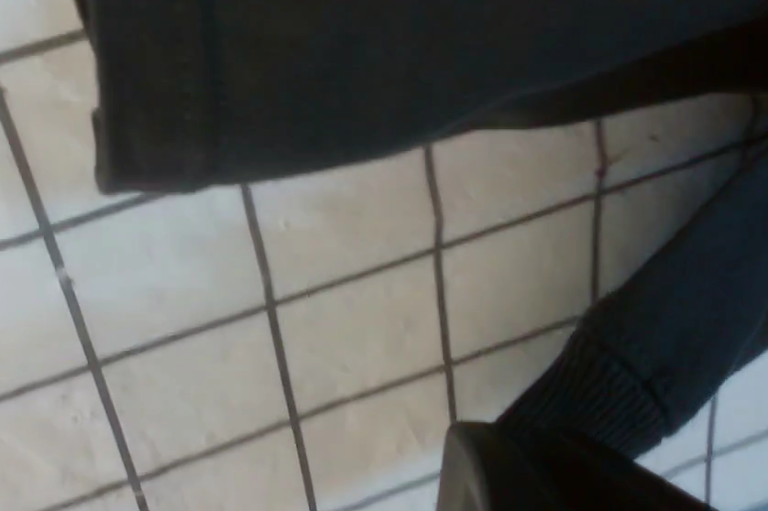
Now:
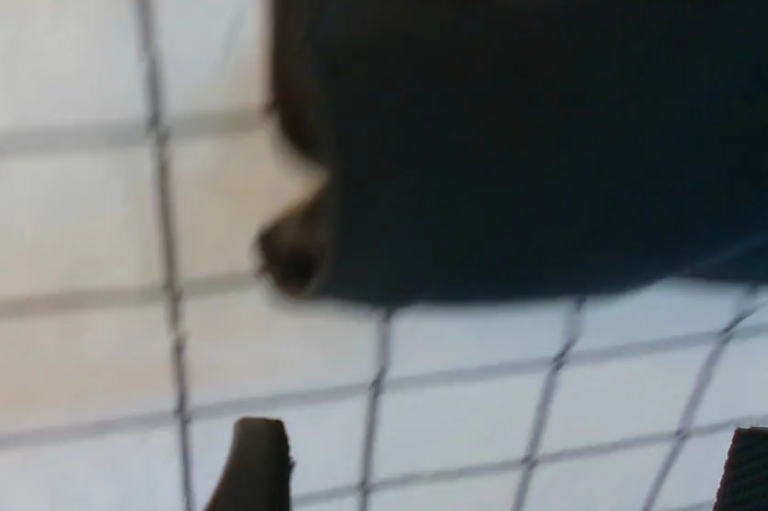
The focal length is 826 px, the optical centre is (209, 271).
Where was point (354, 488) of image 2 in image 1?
on the gripper
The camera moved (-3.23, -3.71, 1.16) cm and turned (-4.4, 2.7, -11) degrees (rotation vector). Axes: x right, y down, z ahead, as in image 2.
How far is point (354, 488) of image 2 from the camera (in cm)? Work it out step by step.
In image 1: it moves with the camera, so can't triangulate
Depth ≈ 9.7 cm
